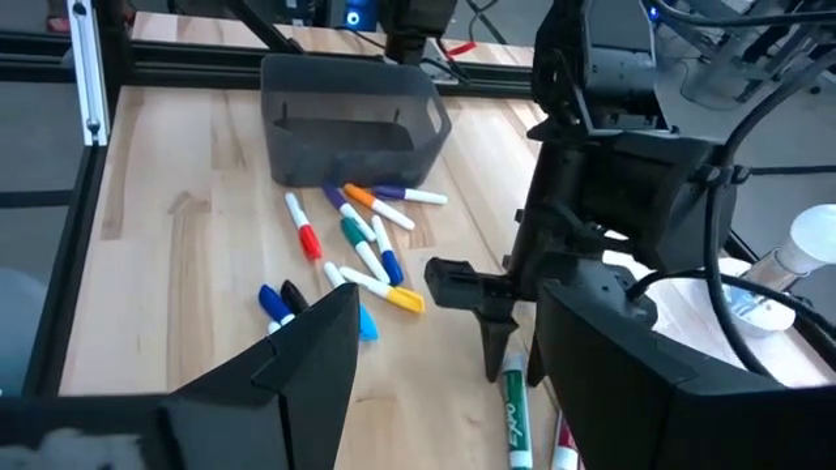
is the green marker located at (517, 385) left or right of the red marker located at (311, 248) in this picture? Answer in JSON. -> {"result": "right"}
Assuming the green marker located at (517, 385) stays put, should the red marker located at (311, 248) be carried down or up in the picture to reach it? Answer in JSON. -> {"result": "down"}
